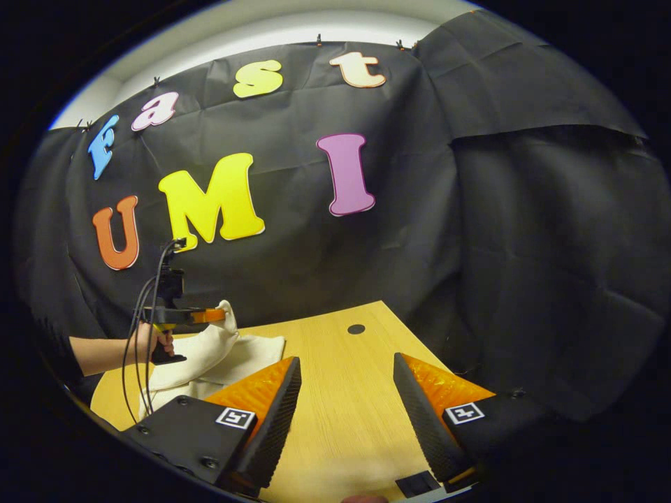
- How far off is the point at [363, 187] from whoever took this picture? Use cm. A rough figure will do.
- Roughly 72 cm.
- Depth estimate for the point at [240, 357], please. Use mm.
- Roughly 522 mm.
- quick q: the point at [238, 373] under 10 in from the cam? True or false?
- False.
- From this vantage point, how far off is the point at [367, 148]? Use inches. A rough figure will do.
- Roughly 27 in.
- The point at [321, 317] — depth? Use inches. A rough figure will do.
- Roughly 29 in.
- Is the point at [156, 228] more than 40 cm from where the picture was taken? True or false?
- True.
